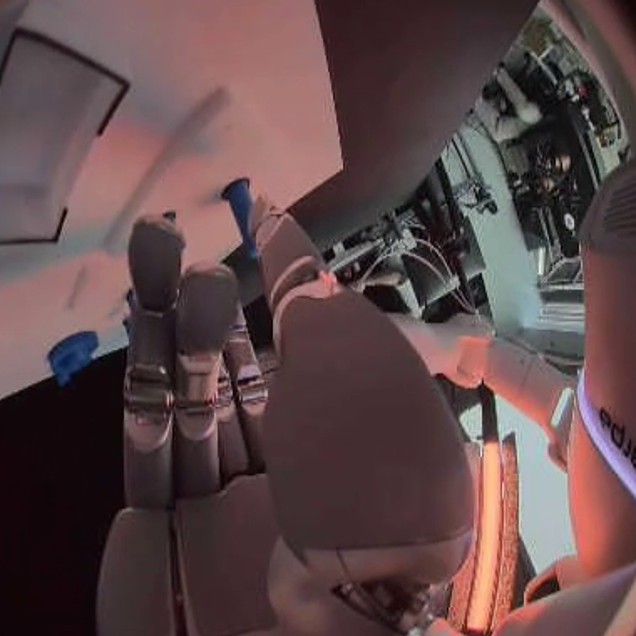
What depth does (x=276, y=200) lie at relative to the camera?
0.208 metres

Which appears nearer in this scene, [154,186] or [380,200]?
[154,186]

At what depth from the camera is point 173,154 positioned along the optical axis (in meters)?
0.089

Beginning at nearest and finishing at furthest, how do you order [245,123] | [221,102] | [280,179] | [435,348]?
[221,102]
[245,123]
[280,179]
[435,348]

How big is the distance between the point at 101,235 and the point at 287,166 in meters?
0.141

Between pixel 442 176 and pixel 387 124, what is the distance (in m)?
0.467

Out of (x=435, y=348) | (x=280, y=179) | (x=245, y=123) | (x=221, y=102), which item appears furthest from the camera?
(x=435, y=348)

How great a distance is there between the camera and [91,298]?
12.2 centimetres

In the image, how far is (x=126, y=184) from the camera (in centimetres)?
7.9

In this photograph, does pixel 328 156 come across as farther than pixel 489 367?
No

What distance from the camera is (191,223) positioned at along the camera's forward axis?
14.7 centimetres

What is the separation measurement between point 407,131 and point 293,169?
0.484 feet

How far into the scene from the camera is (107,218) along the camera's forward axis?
0.280 feet

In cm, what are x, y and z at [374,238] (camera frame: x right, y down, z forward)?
(39.3, -44.1, 151.6)

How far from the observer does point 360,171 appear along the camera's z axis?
0.261 m

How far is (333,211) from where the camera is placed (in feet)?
1.149

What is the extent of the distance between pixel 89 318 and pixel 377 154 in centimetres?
33.8

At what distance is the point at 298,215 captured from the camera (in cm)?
28.0

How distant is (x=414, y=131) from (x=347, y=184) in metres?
0.101

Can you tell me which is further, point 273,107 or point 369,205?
point 369,205

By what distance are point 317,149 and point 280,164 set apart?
0.035 m

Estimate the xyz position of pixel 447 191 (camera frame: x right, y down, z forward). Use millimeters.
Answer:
(362, -281, 540)

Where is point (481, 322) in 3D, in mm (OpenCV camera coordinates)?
(351, 2, 418)
